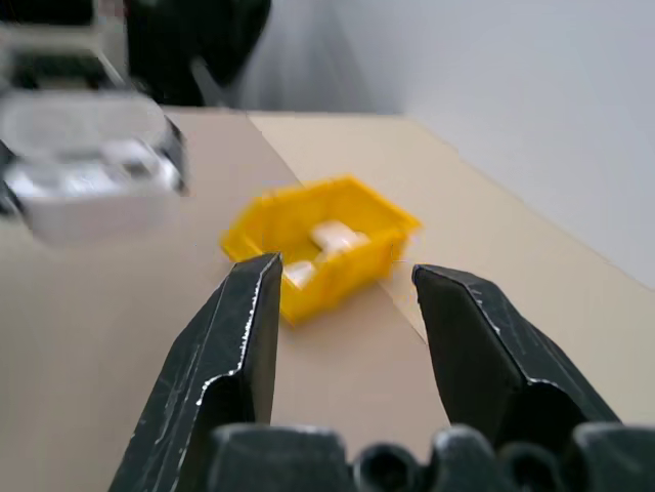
Q: If I'm looking through this camera, how far away is the bin near <314, 249>? Measure in millimeters. Format: JSON
A: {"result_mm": 454}
Q: What is the depth value of the spot at pixel <146, 104>? Measure in millimeters. Format: JSON
A: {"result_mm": 151}
Q: closer one? the spot at pixel <165, 202> / the spot at pixel <45, 86>
Format: JSON
A: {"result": "spot at pixel <165, 202>"}
Q: How far does the camera sit from the spot at pixel <260, 418>? Measure in millimeters. Format: JSON
A: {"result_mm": 66}
Q: The bin near <314, 249> and the spot at pixel <260, 418>: distance? Measure in millimeters. Format: JSON
A: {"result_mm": 389}
Q: Estimate depth: the spot at pixel <61, 201>. Measure in millimeters. Format: JSON
A: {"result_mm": 126}
Q: How far is it from the spot at pixel <45, 86> over to the spot at pixel <232, 325>? Measure in millimeters. Format: JSON
A: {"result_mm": 167}
